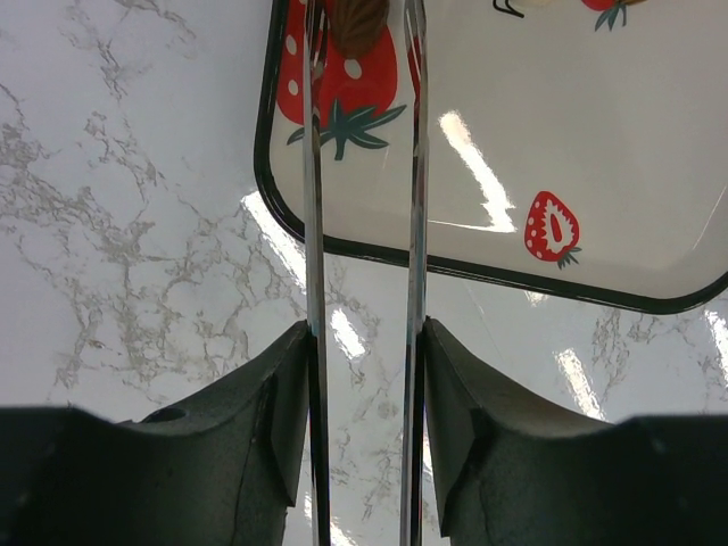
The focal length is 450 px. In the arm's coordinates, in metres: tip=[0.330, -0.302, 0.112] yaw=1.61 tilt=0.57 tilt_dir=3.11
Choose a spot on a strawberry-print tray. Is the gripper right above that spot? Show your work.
Strawberry-print tray: at (580, 113)
Where the gripper would land: (360, 262)
Error right in the image ≈ 0.111 m
Error up in the image ≈ 0.072 m
Image right, in the arm's axes = (cos(yaw), sin(yaw)) = (cos(1.61), sin(1.61)) = (-0.039, 0.999)
Image up, in the arm's axes = (-sin(yaw), cos(yaw)) = (-0.999, -0.039)
Move = error right × image right + error up × image up = 0.111 × (-0.039, 0.999) + 0.072 × (-0.999, -0.039) = (-0.076, 0.108) m
Goal = tip + move = (0.330, -0.302) + (-0.076, 0.108) = (0.254, -0.194) m
Length of the move = √((-0.076)² + 0.108²) = 0.132 m
Lined up (within 0.02 m)? 0.132 ≥ 0.02, so no
